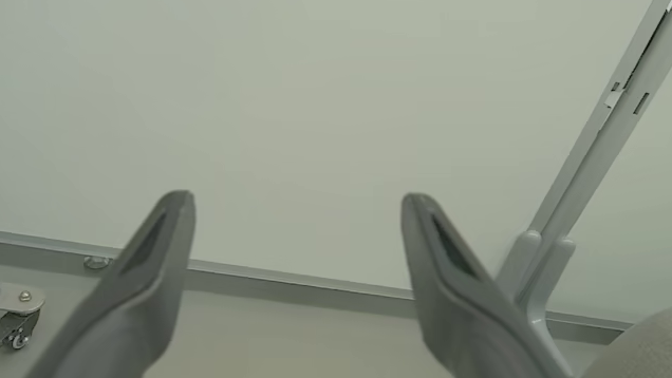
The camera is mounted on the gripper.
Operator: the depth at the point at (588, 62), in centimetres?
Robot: About 71.2 cm.
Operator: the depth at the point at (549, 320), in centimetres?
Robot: About 94.2 cm.
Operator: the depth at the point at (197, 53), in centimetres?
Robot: About 60.0 cm.
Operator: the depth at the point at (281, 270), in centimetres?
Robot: About 79.5 cm.
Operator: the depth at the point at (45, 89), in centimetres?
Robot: About 58.3 cm.
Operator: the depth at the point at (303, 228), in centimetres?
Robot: About 76.2 cm.
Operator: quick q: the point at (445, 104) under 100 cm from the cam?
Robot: Yes.
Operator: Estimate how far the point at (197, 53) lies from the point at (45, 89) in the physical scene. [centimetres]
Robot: About 18.6 cm.
